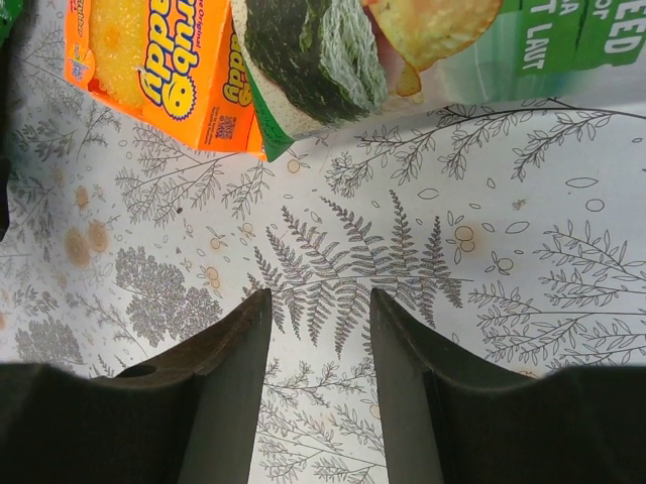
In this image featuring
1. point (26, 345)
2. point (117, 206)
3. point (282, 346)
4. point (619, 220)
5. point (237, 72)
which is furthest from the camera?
point (26, 345)

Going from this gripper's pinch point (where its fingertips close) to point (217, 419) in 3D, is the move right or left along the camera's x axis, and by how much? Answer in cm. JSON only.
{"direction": "left", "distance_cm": 1.9}

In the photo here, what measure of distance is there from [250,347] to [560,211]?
0.150 m

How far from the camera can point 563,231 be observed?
0.177 m

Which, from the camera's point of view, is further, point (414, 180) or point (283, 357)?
point (283, 357)

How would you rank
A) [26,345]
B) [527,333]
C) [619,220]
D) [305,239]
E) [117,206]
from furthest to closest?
[26,345] → [117,206] → [305,239] → [527,333] → [619,220]

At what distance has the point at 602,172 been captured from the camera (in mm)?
165

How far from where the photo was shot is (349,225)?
0.752 ft

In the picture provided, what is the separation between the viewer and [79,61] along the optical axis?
25.4cm

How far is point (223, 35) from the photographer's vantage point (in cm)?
19.6

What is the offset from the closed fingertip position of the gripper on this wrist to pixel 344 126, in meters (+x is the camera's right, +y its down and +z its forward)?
(0.010, -0.067, 0.010)

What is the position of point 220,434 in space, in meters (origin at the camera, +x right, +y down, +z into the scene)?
(-0.020, 0.037, 0.077)

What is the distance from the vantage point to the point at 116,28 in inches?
9.31

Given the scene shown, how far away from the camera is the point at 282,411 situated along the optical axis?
28.8cm

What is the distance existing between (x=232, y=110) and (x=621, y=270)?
0.680 feet

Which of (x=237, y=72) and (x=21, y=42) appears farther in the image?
(x=21, y=42)

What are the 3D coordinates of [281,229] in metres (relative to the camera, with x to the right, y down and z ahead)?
(-0.027, -0.011, 0.254)

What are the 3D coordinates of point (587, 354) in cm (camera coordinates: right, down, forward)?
(12.3, 5.0, 18.2)

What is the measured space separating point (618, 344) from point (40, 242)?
49.2cm

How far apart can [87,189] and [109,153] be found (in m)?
0.050

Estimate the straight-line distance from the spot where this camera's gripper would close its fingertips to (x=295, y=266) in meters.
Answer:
0.107

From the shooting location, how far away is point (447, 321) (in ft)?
0.696

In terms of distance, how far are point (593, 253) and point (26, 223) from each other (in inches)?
19.73

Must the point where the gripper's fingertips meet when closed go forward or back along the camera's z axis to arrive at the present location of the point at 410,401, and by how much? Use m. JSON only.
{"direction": "back", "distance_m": 0.069}

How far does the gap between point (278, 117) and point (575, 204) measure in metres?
0.133

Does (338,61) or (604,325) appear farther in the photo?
(604,325)

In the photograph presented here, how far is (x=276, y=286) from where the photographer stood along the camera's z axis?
266 mm
